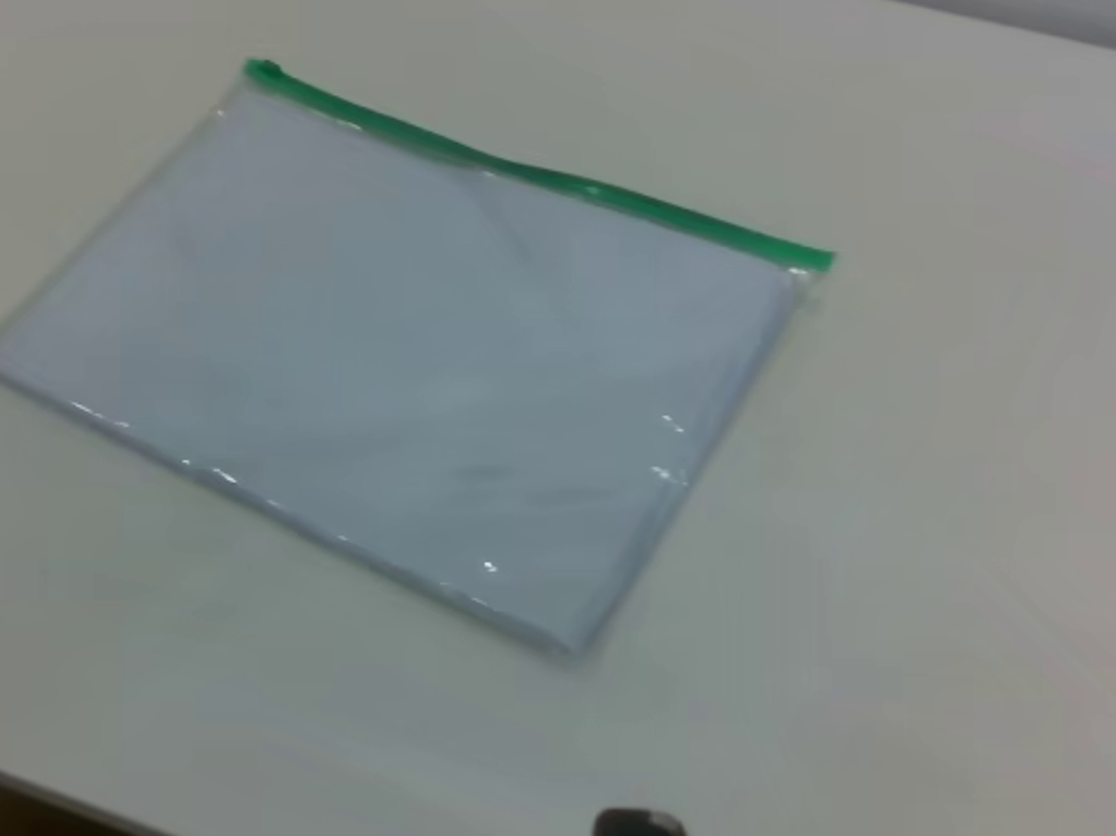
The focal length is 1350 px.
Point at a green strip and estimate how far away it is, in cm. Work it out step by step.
Pixel: (263, 72)
Edge pixels: (245, 73), (826, 270)
Size in the image = √((826 − 245)² + (270 − 73)²) = 613 px
True size ≈ 31.3 cm
Distance = focal length × true size ÷ size in the image = 1350 × 31.3 ÷ 613 = 68.9 cm
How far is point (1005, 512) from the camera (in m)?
0.555
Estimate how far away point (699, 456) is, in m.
0.574
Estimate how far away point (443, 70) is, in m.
0.709
